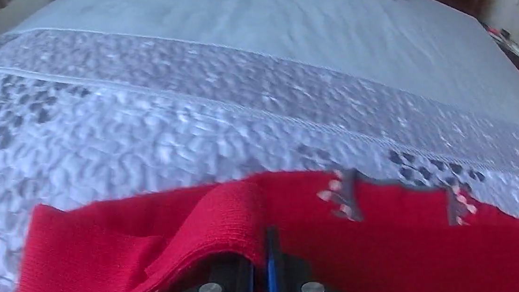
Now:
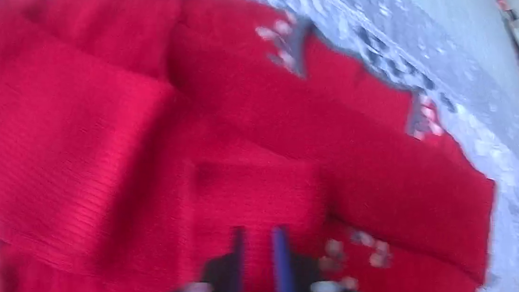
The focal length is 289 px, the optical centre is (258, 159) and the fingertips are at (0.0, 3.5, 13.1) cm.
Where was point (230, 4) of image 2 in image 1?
[292, 180]
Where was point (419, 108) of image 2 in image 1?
[454, 197]
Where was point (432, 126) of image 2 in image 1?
[468, 207]
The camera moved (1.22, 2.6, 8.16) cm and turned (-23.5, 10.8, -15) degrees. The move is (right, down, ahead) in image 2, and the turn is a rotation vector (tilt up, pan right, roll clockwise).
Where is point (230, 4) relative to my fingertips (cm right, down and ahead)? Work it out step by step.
Same point in image 1: (292, 180)
Lens distortion: too large to triangulate
Depth by eye ≈ 20.8 cm
Right of the camera ≈ -2.3 cm
Down from the camera ≈ -12.5 cm
Offset = (right, down, depth) - fingertips = (-2.3, -12.5, 20.8) - (0.0, 3.5, 13.1) = (-2.3, -16.0, 7.7) cm
Between the fingers? no
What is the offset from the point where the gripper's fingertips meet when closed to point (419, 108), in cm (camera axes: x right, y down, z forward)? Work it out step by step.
Same point in image 1: (454, 197)
Lens distortion: too large to triangulate
Depth by eye ≈ 27.6 cm
Right of the camera ≈ 17.5 cm
Down from the camera ≈ -5.6 cm
Offset = (right, down, depth) - fingertips = (17.5, -5.6, 27.6) - (0.0, 3.5, 13.1) = (17.5, -9.1, 14.5) cm
Between the fingers? no
